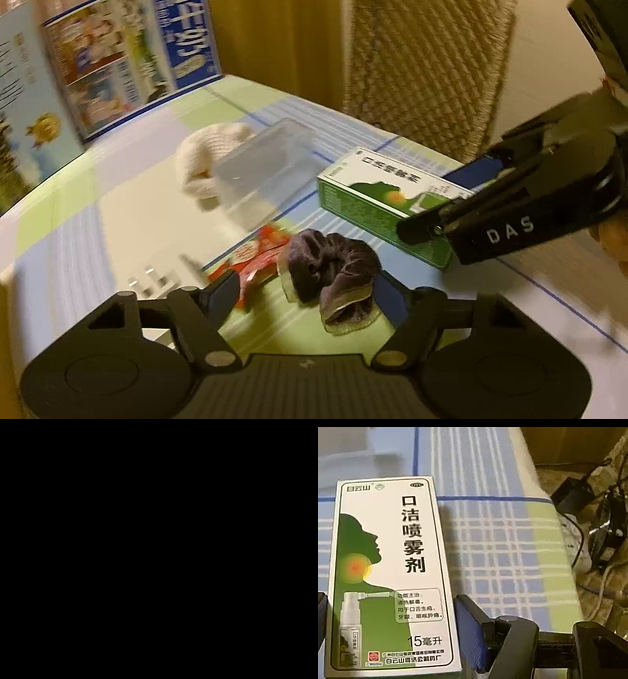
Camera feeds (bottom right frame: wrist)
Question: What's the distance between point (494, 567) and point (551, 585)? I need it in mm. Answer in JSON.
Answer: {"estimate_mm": 35}

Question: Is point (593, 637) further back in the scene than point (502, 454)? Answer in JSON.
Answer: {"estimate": false}

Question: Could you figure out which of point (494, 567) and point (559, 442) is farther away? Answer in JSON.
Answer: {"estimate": "point (559, 442)"}

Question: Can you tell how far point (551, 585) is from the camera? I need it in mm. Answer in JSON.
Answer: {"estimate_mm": 203}

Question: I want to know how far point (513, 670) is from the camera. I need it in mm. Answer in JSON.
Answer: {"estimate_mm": 76}

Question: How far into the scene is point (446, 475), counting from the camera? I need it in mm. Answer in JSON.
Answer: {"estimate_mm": 242}

